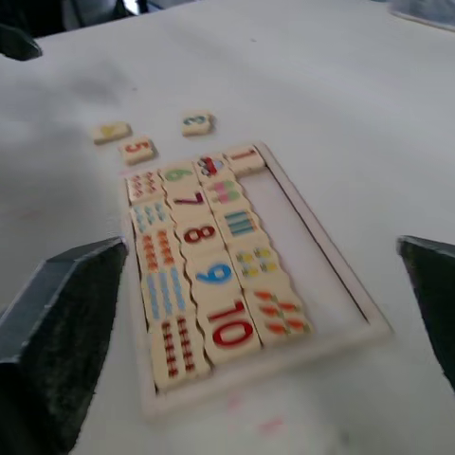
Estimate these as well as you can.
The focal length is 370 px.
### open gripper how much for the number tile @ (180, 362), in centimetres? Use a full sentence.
In reality, the number tile @ (180, 362) is 2.7 centimetres wide.

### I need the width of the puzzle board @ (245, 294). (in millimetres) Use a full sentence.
The puzzle board @ (245, 294) is approximately 129 millimetres in width.

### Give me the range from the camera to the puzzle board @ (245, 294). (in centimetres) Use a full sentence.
The estimated depth of the puzzle board @ (245, 294) from the camera is 20.8 centimetres.

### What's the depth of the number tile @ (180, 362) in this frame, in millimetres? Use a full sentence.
The z-distance from the camera to the number tile @ (180, 362) is 183 millimetres.

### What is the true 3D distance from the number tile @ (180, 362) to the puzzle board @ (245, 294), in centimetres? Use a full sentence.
The estimated distance from the puzzle board @ (245, 294) to the number tile @ (180, 362) is 5.1 centimetres.

